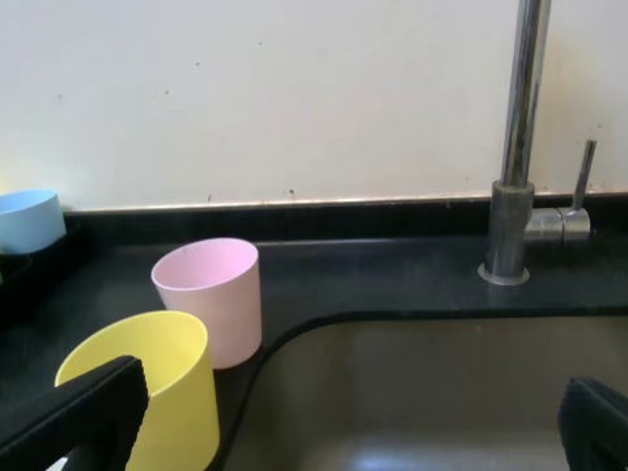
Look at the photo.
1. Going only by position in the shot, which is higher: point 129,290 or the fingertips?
In the shot, point 129,290 appears higher than the fingertips.
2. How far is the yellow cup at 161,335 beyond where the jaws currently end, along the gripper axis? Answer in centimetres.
About 13.1 centimetres along the axis.
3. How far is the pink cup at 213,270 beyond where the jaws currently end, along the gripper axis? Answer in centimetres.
About 22.2 centimetres along the axis.
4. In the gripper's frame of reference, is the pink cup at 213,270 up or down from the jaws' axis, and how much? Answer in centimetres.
The up/down move of the end effector in its own frame that lines it up with the pink cup at 213,270 is 11.0 centimetres down.
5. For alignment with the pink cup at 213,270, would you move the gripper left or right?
The pink cup at 213,270? left.
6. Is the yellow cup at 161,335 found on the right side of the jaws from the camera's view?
Nope
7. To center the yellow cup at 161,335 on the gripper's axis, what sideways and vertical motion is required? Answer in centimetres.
It's 12.0 centimetres left and 10.0 centimetres down in the gripper's frame.
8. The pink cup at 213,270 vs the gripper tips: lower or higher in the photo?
The pink cup at 213,270 is higher in the photo.
